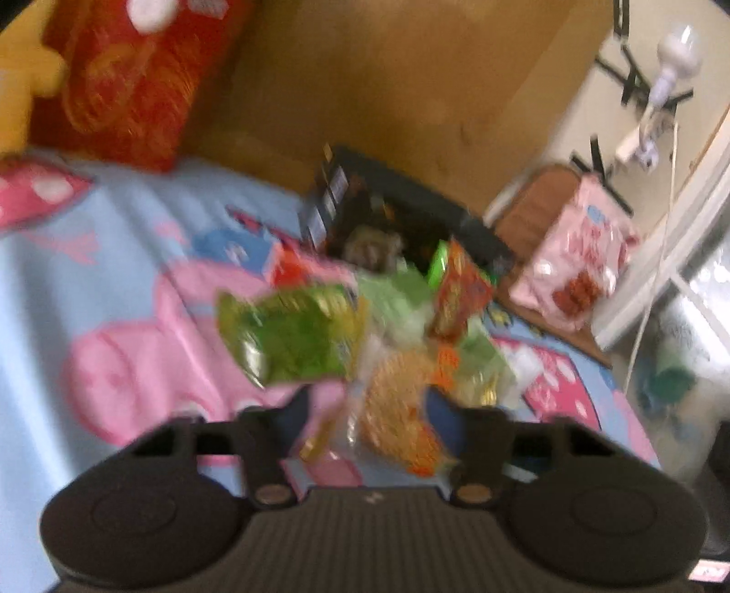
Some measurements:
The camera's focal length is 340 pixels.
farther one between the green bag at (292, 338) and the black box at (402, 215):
the black box
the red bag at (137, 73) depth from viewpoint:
0.180 m
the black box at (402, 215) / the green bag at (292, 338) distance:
0.135 m
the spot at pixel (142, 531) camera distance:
0.041 m
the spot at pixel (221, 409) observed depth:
0.141 m
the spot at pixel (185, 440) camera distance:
0.073 m
